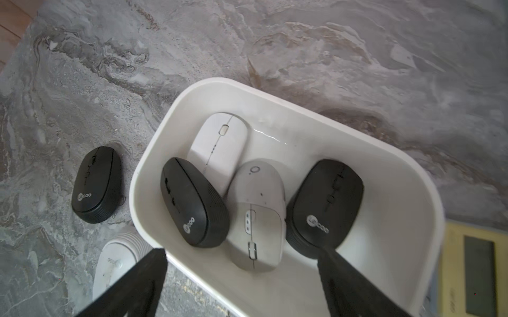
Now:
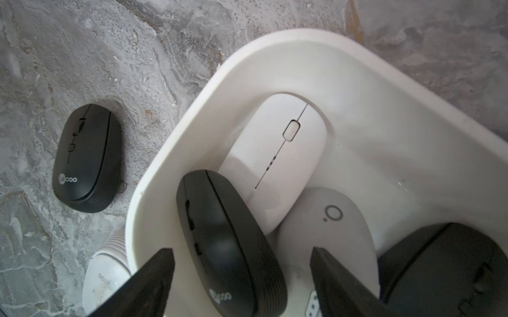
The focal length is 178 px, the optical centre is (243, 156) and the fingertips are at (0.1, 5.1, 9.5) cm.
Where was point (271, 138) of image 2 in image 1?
[212, 136]
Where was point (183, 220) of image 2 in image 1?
[164, 192]
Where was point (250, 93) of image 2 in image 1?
[197, 116]
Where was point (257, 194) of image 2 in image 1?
[208, 168]
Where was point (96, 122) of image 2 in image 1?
[104, 156]
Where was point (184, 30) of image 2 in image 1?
[159, 92]
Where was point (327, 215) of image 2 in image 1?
[251, 171]
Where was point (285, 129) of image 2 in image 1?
[220, 130]
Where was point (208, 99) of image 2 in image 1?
[169, 117]
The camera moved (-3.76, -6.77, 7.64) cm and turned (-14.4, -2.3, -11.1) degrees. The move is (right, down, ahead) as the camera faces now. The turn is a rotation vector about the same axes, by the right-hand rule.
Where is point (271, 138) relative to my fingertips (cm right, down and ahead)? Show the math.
In image 1: (212, 136)
Lens distortion: small
With the camera's turn undone = (212, 136) rotated by (14.4, 2.3, 11.1) degrees = (227, 83)
Parallax in y = 83 - 138 = -55 px
Pixels from centre = 83 - 156 = -73 px
Depth = (focal length · move down - pixels from centre · move ahead) / parallax = (178 · (-6.77) - (-73) · 7.64) / (-55) = (-1205.06 - (-557.72)) / (-55) = -647.34 / (-55) = 11.8 cm
Right of the camera = (x - centre x) · depth / focal length = (271 - 243) · 11.8 / 178 = 1.9 cm
Down from the camera = (y - centre y) · depth / focal length = (138 - 156) · 11.8 / 178 = -1.2 cm
Offset = (right, down, depth) - fingertips = (1.9, -1.2, 11.8) - (0.1, 5.1, 9.5) = (1.8, -6.3, 2.3) cm
If I closed now, would that point be between the fingertips? no
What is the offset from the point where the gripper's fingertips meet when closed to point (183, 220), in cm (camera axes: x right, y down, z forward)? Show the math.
In image 1: (164, 192)
Lens distortion: small
With the camera's turn undone = (164, 192) rotated by (14.4, 2.3, 11.1) degrees = (172, 132)
Parallax in y = 132 - 220 = -88 px
Pixels from centre = 132 - 156 = -24 px
Depth = (focal length · move down - pixels from centre · move ahead) / parallax = (178 · (-6.77) - (-24) · 7.64) / (-88) = (-1205.06 - (-183.36)) / (-88) = -1021.7 / (-88) = 11.6 cm
Right of the camera ≈ -4.0 cm
Down from the camera ≈ 4.0 cm
Offset = (right, down, depth) - fingertips = (-4.0, 4.0, 11.6) - (0.1, 5.1, 9.5) = (-4.1, -1.1, 2.1) cm
If I closed now, would that point be between the fingertips? no
